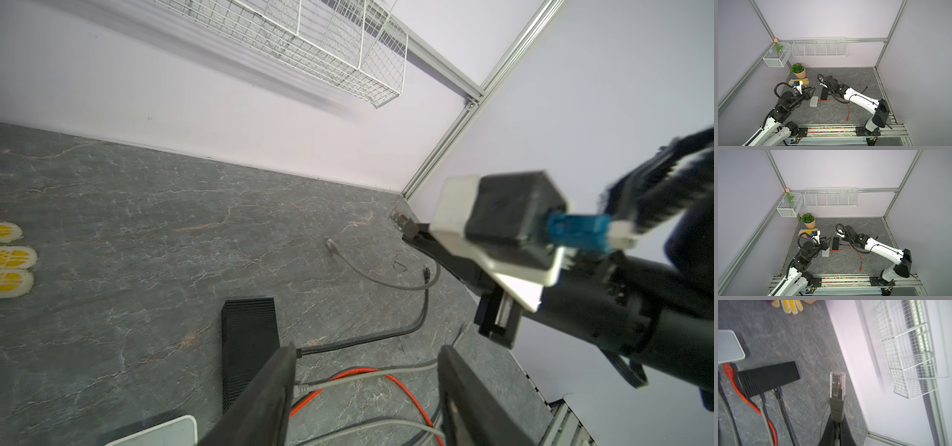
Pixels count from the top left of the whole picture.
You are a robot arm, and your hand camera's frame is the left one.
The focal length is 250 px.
Please verify whether the lens is less than 30 centimetres from the point at <487, 387>. Return a boolean.
Answer:
false
Judging from the image, how far is the point at <595, 49> from the point at <239, 191>?
Answer:
90.1 centimetres
What distance is there between the point at <363, 427> and the point at <211, 406>?
Answer:
19.6 centimetres
From where this photo was taken, how far away is the point at <211, 406>?
Answer:
28.4 centimetres
I need to know which of the point at <307, 276> and the point at <595, 49> is farther from the camera.
Answer:
the point at <595, 49>
How far away does the point at <379, 180> sit from the point where this was shot?
Answer:
88.8 centimetres
Can you tell how far the point at <363, 427> is from the camera?
Answer:
34.5 centimetres
Tell me the distance from the camera to the point at <239, 191>.
Answer:
52.6 centimetres
